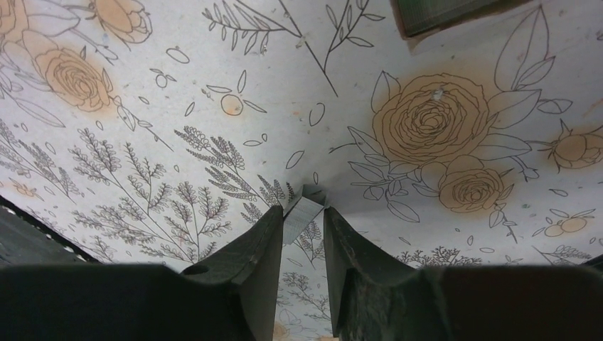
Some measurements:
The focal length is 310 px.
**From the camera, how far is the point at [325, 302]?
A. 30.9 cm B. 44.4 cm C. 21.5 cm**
C

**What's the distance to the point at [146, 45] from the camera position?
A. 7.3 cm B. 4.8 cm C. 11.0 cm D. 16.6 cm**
C

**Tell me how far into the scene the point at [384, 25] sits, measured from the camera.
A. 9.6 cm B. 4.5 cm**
A

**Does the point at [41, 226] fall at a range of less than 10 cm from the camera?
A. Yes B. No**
B

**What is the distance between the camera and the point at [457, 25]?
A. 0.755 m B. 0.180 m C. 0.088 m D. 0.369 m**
C

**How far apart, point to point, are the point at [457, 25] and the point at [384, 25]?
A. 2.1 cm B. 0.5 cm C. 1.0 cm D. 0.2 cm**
A

